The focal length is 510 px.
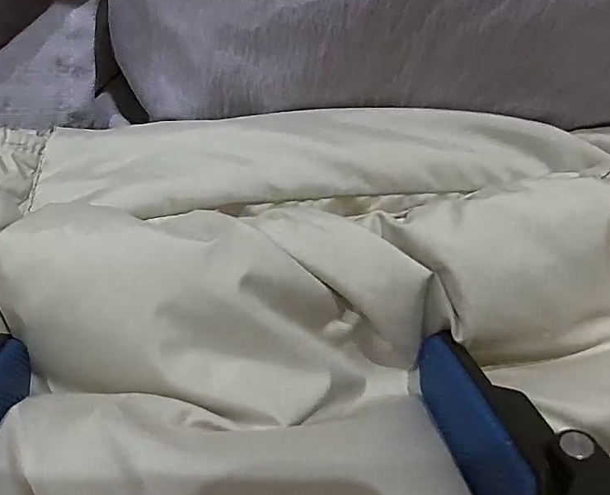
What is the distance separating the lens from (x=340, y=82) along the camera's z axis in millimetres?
123

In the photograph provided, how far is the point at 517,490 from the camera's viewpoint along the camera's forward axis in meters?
0.071

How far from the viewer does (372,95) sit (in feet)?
0.405

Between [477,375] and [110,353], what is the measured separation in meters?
0.072

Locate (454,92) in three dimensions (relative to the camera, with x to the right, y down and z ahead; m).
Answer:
(0.038, -0.037, 0.118)

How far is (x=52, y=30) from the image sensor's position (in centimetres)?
14.3

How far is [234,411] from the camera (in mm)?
94

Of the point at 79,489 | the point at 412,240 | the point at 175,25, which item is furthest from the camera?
the point at 175,25

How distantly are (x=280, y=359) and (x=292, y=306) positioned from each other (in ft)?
0.035

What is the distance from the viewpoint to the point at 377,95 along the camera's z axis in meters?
0.123

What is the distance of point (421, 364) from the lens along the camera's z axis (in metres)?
0.110

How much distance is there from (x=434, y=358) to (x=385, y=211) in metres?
0.034

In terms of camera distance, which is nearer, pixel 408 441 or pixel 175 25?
pixel 408 441

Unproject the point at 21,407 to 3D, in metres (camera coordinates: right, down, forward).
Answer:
(-0.058, 0.035, 0.091)

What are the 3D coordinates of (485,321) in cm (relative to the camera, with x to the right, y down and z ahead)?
(4.0, 1.7, 10.6)

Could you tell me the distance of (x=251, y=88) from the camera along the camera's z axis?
0.132 meters

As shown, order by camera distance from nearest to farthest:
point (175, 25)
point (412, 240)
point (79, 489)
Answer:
point (79, 489) → point (412, 240) → point (175, 25)

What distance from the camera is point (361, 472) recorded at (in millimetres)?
90

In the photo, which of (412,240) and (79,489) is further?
(412,240)

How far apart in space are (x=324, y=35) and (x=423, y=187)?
0.044m

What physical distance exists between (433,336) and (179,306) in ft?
0.181

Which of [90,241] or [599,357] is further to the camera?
[599,357]
